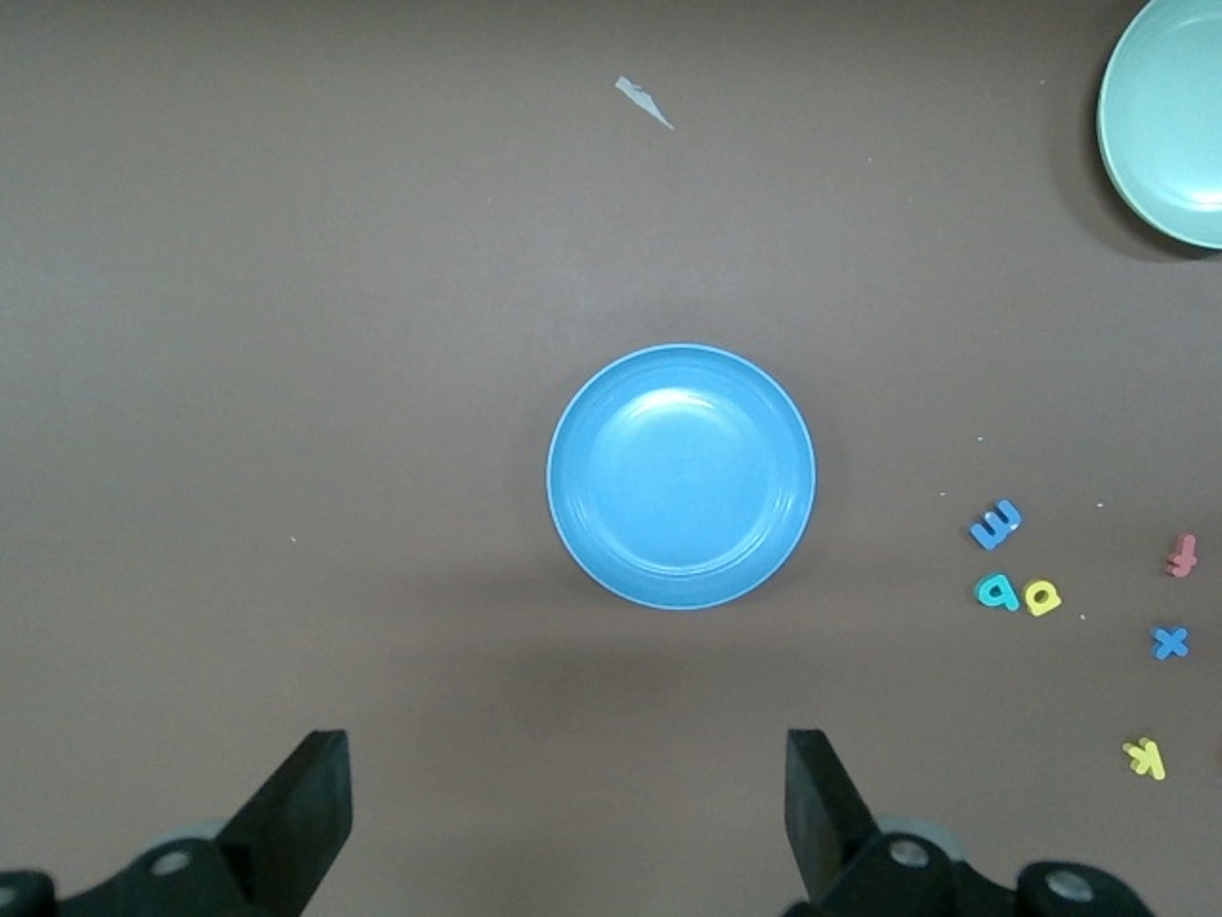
Ignore everything else; how wide is the blue plate at pixel 680,463 in cm? 19.6
